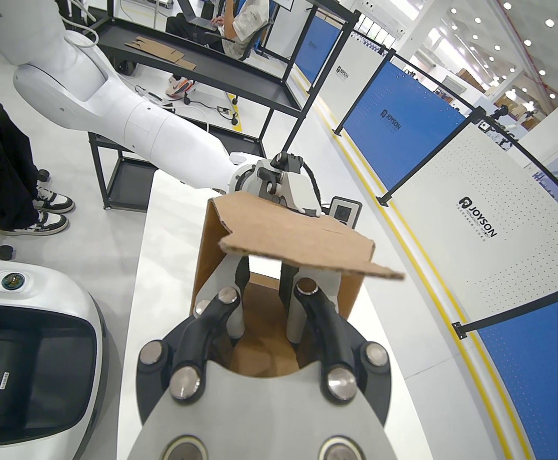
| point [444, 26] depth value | 375 centimeters |
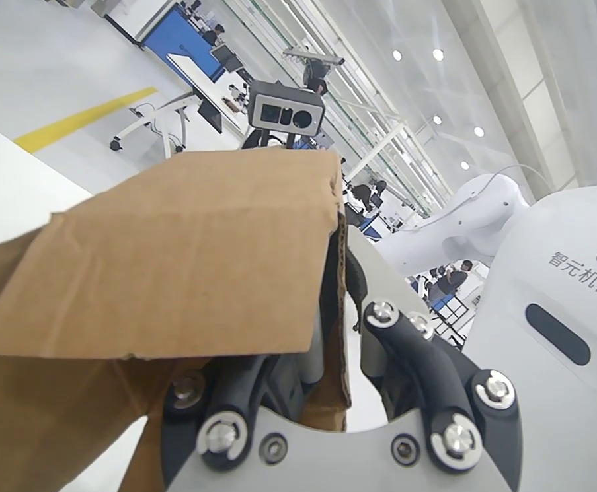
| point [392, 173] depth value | 591 centimeters |
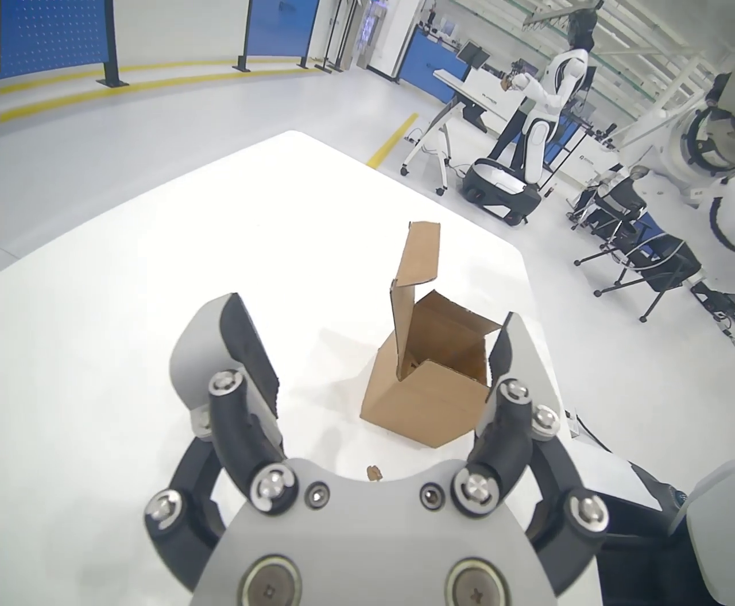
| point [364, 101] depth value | 355 centimeters |
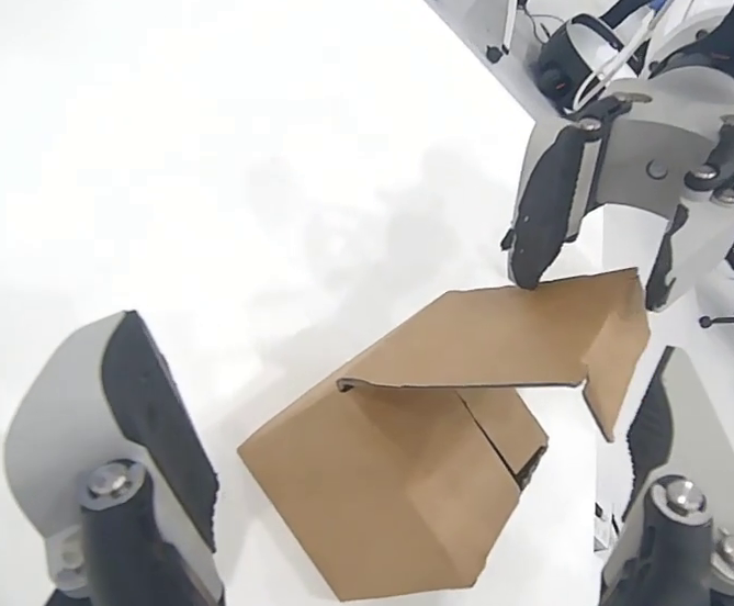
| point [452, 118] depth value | 48 centimeters |
